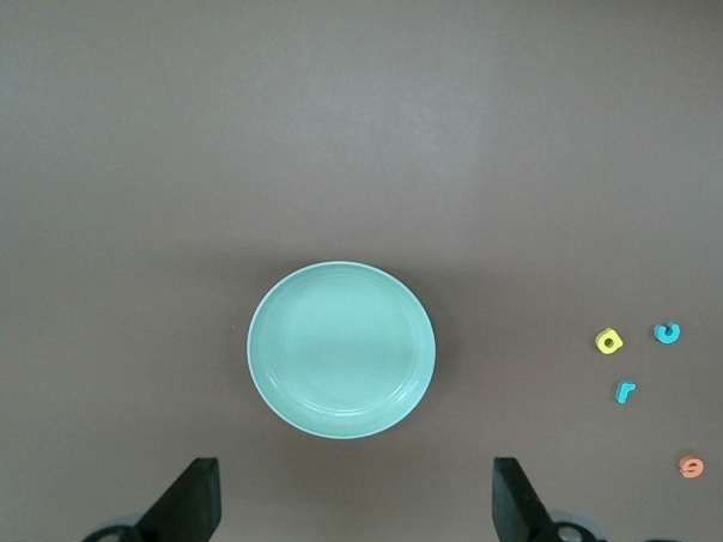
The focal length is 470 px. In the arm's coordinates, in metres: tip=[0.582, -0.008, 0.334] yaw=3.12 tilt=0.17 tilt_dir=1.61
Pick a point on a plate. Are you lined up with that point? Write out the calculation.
Plate: pixel (341, 346)
Spot straight below the gripper: (373, 274)
Error right in the picture ≈ -0.036 m
Error up in the picture ≈ -0.083 m
Picture right, in the arm's axes = (cos(yaw), sin(yaw)) = (cos(3.12), sin(3.12)) = (-1.000, 0.022)
Picture up, in the arm's axes = (-sin(yaw), cos(yaw)) = (-0.022, -1.000)
Move = error right × picture right + error up × picture up = -0.036 × (-1.000, 0.022) + (-0.083) × (-0.022, -1.000) = (0.038, 0.082) m
Target = tip + move = (0.582, -0.008) + (0.038, 0.082) = (0.620, 0.074) m
Distance to move = √(0.038² + 0.082²) = 0.090 m
Lined up (within 0.02 m)? 0.090 ≥ 0.02, so no
